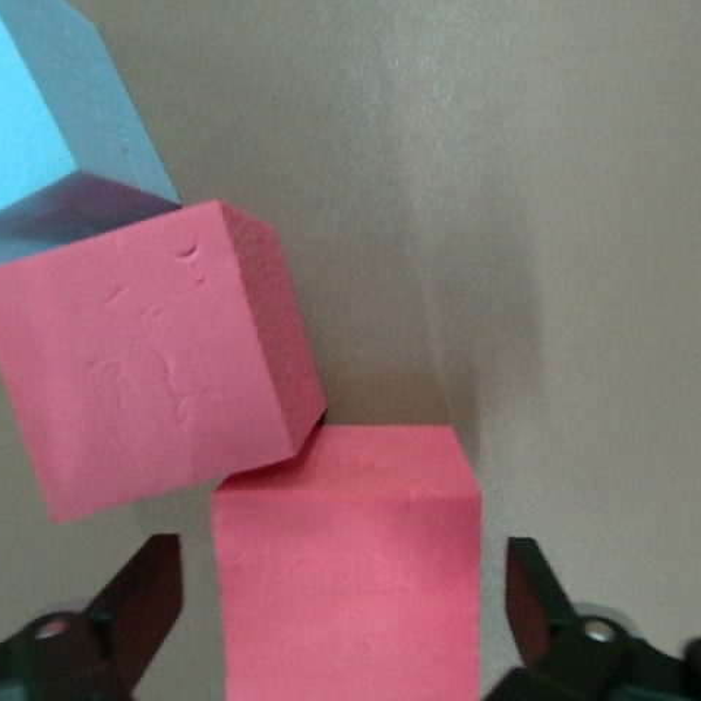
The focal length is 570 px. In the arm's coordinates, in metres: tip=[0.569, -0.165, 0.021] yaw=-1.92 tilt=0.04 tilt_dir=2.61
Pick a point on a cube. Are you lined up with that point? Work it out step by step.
Cube: pixel (31, 155)
Going straight down, the gripper lands at: (343, 570)
Offset right in the image: about -0.061 m
Offset up in the image: about 0.111 m
Image right, in the arm's axes = (cos(yaw), sin(yaw)) = (cos(-1.92), sin(-1.92)) = (-0.342, -0.940)
Image up, in the arm's axes = (-sin(yaw), cos(yaw)) = (0.940, -0.342)
Move = offset right * image right + offset up * image up = -0.061 * (-0.342, -0.940) + 0.111 * (0.940, -0.342) = (0.125, 0.019) m
Target = tip + move = (0.569, -0.165) + (0.125, 0.019) = (0.694, -0.146) m
Length of the move = sqrt(0.125^2 + 0.019^2) = 0.126 m
Lined up (within 0.02 m)? 0.126 >= 0.02, so no
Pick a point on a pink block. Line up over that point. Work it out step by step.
Pink block: pixel (151, 349)
Going straight down, the gripper lands at: (343, 570)
Offset right in the image: about -0.038 m
Offset up in the image: about 0.069 m
Image right, in the arm's axes = (cos(yaw), sin(yaw)) = (cos(-1.92), sin(-1.92)) = (-0.342, -0.940)
Image up, in the arm's axes = (-sin(yaw), cos(yaw)) = (0.940, -0.342)
Move = offset right * image right + offset up * image up = -0.038 * (-0.342, -0.940) + 0.069 * (0.940, -0.342) = (0.078, 0.012) m
Target = tip + move = (0.569, -0.165) + (0.078, 0.012) = (0.647, -0.153) m
Length of the move = sqrt(0.078^2 + 0.012^2) = 0.079 m
Lined up to begin with (within 0.02 m)? 0.079 >= 0.02, so no
